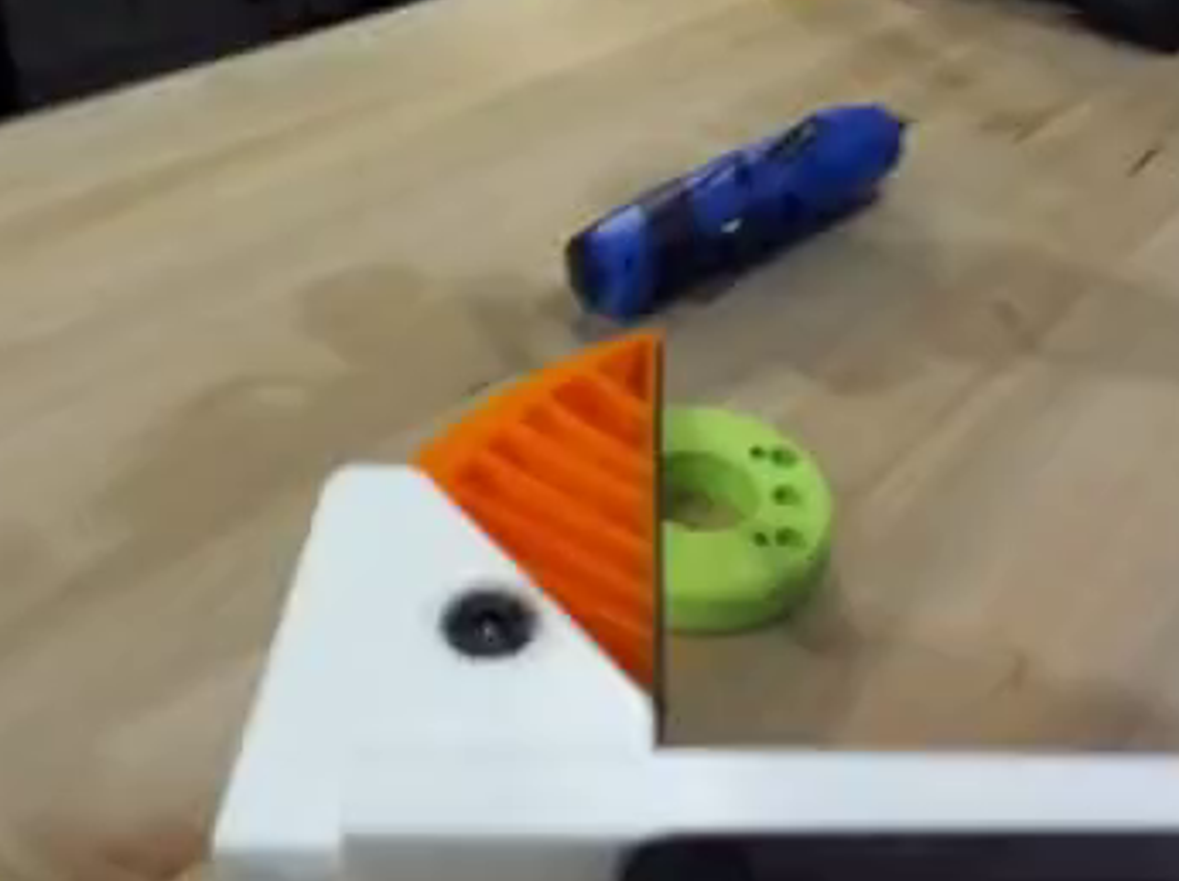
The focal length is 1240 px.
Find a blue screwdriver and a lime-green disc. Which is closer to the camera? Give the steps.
Blue screwdriver: at (733, 210), depth: about 52.7 cm
Lime-green disc: at (739, 517), depth: about 41.1 cm
Depths: 41.1 < 52.7
Closer to the camera: lime-green disc
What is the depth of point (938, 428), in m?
0.468
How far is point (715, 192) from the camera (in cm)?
52.6
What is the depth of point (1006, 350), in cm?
51.6
